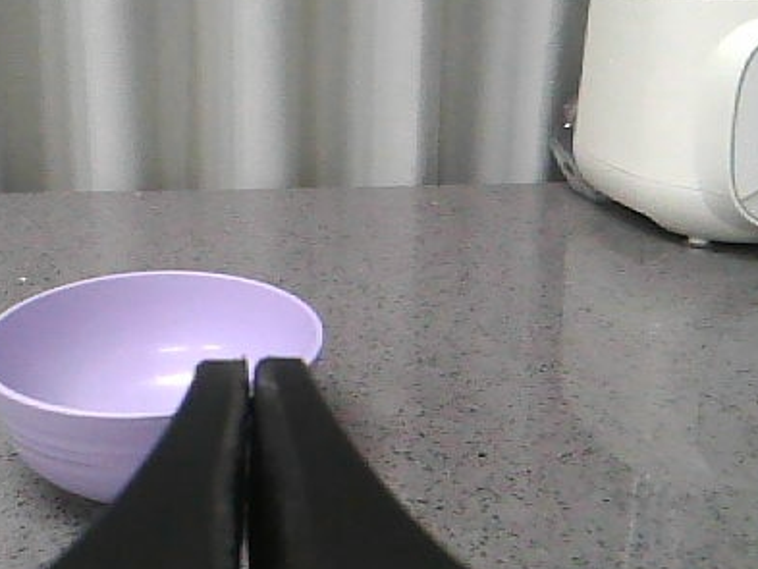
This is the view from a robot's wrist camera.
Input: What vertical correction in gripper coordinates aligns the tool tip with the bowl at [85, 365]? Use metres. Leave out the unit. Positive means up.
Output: -0.148
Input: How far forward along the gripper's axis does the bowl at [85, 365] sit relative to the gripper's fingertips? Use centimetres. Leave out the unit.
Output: 25.6
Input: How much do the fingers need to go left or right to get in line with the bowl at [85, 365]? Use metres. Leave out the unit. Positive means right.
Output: -0.069
